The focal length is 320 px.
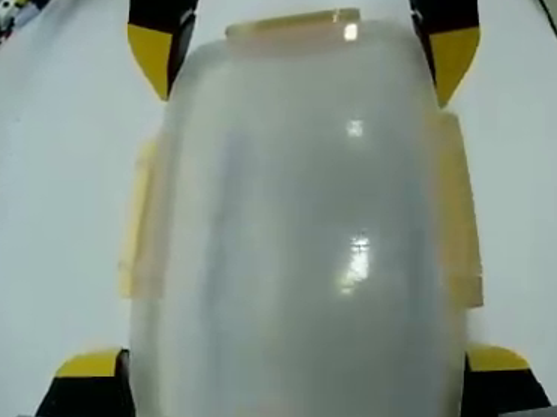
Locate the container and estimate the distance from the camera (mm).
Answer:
[307,69], 159 mm

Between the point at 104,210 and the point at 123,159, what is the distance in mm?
41

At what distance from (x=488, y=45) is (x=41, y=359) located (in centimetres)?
43.0

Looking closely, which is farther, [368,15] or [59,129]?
[59,129]

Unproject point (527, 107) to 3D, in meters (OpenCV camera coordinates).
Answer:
(0.164, -0.067, 0.155)

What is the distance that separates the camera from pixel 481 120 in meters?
0.161

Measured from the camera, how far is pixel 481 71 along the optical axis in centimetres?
17.1

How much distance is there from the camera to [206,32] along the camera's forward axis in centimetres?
24.5

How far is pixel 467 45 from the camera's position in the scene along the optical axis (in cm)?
9.4

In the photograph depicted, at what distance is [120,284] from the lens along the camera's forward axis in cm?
18.7

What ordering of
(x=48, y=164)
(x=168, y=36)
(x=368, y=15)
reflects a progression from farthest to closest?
(x=48, y=164) → (x=368, y=15) → (x=168, y=36)

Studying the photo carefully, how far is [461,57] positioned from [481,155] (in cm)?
7.7

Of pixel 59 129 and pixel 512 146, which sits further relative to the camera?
pixel 59 129

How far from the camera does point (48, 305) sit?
20.0 centimetres

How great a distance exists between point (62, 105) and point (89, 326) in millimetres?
238

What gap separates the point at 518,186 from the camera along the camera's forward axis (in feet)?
0.472

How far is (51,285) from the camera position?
0.204 meters

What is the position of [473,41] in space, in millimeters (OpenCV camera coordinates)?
(73, -63, 92)

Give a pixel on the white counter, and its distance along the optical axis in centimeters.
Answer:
(29, 218), 23.6 centimeters
